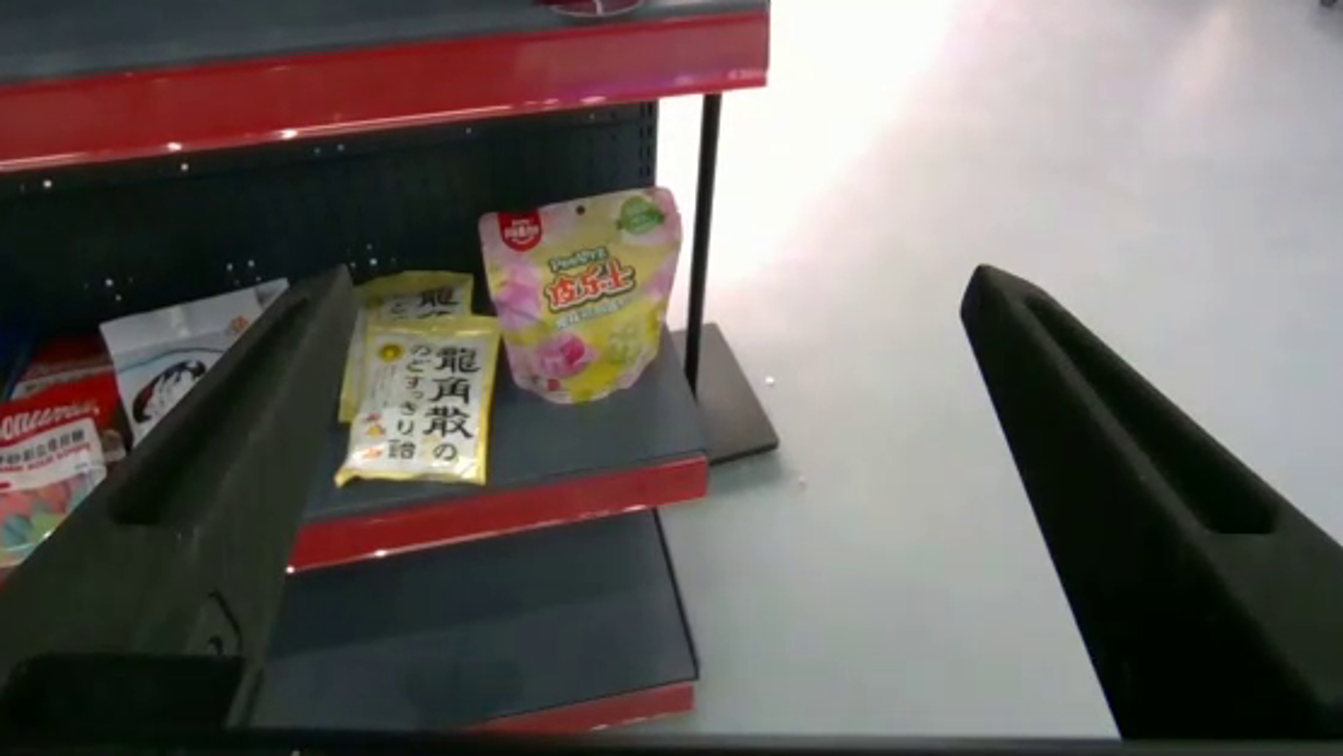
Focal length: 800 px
What's the depth of the yellow packet at 421,416 in this frame? In millimeters, please. No need to be exact. Leave out the unit.

731

What's the grasp width for the yellow packet at 421,416? In millimeters, please. No need to be exact. Leave out the unit.

119

how far away is the yellow packet at 421,416 from the red snack bag at 47,438
In millimeters, please. No need to be exact. Leave out the unit.

322

Compute the depth of the red snack bag at 47,438 in camera coordinates. In millimeters, please. No need to be exact. Leave out the unit.

693

